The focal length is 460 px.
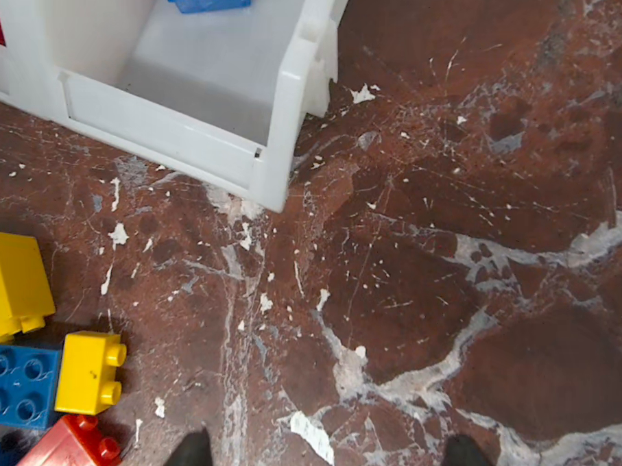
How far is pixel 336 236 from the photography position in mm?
232

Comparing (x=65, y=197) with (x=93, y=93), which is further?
(x=65, y=197)

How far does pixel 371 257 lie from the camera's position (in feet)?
0.755

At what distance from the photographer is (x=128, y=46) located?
24.1 centimetres

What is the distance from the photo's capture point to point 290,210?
9.27 inches

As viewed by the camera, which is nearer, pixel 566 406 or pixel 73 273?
pixel 566 406

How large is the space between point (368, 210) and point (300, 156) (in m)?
0.044

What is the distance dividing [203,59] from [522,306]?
7.88 inches

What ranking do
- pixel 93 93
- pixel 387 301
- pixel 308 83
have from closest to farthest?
1. pixel 308 83
2. pixel 93 93
3. pixel 387 301

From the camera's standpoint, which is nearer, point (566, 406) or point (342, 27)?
point (566, 406)

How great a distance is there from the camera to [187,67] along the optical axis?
0.797ft

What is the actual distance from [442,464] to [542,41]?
202 mm

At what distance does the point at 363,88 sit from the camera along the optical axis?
0.779ft

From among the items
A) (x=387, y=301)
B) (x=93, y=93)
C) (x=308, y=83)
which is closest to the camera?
(x=308, y=83)

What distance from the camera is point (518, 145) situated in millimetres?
229

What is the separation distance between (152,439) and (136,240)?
9.0 centimetres

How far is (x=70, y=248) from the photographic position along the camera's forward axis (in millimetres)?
243

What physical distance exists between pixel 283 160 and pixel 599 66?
0.174 m

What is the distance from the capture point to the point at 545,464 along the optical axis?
216 mm

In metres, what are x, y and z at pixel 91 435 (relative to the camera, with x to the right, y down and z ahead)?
(-0.101, 0.086, 0.225)

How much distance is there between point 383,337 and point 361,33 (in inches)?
5.80

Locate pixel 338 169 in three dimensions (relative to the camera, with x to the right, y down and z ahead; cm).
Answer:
(1.4, -3.1, 23.5)

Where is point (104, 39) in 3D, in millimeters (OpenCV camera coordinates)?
(-100, -88, 220)
